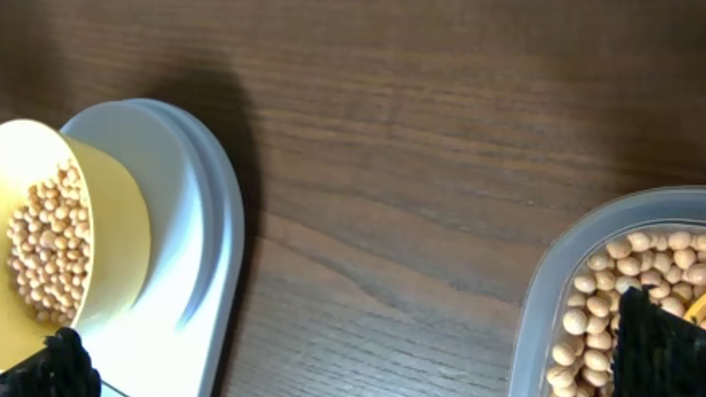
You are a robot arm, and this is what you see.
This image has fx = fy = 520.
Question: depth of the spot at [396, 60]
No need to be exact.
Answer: 258 millimeters

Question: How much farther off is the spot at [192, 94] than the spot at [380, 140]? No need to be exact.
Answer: 49 millimeters

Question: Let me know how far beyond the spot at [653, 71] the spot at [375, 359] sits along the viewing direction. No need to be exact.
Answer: 41 millimeters

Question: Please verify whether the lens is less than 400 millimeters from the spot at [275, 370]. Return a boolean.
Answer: true

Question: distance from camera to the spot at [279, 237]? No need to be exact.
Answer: 278 millimeters

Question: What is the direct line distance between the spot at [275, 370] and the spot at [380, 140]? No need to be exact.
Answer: 131 millimeters

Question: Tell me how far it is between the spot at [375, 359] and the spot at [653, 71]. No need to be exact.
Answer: 175 millimeters

